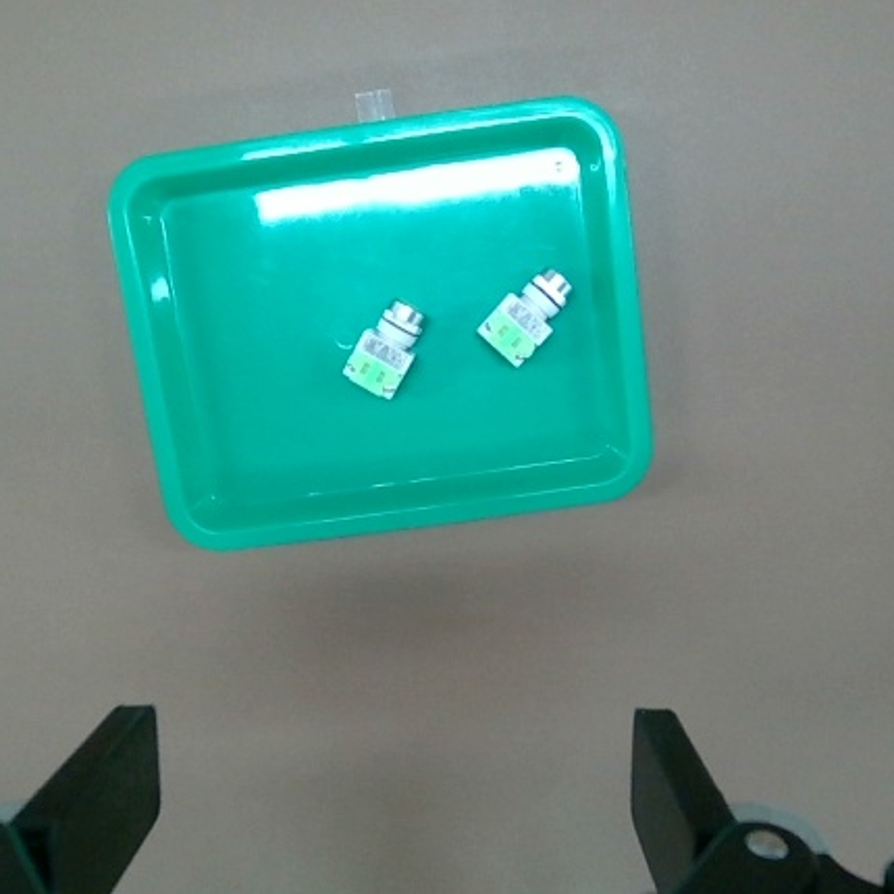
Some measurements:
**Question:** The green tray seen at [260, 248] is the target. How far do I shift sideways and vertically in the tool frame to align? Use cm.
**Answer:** Move the gripper 12cm to the left and 15cm up.

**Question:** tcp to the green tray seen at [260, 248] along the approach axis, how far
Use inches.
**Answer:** 15in from the fingertips.

